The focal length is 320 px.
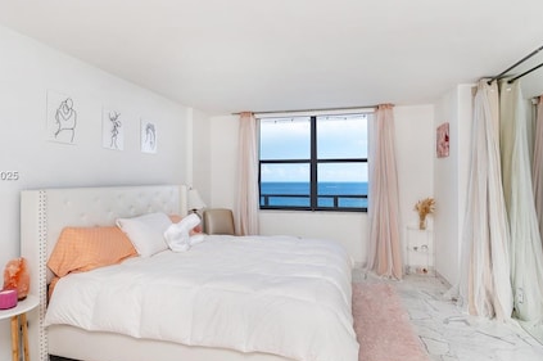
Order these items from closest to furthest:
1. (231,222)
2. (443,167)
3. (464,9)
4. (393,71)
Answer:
(464,9) → (393,71) → (443,167) → (231,222)

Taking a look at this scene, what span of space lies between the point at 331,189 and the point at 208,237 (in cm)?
222

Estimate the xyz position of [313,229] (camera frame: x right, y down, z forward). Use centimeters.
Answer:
(64, 74, 491)

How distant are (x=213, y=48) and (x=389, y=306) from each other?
2.99m

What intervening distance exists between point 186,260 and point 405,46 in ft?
7.97

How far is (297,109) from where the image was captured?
4700mm

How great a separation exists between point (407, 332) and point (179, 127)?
3.51 metres

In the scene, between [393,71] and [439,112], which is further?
[439,112]

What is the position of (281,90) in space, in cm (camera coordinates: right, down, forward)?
(11, -105, 371)

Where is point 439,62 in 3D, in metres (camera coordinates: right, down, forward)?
(1.49, -1.05, 2.85)

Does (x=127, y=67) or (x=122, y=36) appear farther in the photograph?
(x=127, y=67)

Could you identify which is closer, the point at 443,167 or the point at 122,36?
the point at 122,36

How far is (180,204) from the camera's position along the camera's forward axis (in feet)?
13.3

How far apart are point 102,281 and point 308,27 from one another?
2.19 metres

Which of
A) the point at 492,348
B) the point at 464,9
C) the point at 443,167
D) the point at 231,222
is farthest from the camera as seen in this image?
the point at 231,222

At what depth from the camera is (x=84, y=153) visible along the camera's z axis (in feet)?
9.18

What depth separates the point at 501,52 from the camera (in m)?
2.63

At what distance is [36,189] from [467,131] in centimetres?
410

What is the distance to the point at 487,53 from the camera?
265 cm

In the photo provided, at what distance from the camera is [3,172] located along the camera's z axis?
213 centimetres

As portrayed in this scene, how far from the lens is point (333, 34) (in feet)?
7.45

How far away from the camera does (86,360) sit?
6.93 ft

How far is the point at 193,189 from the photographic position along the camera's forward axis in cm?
426
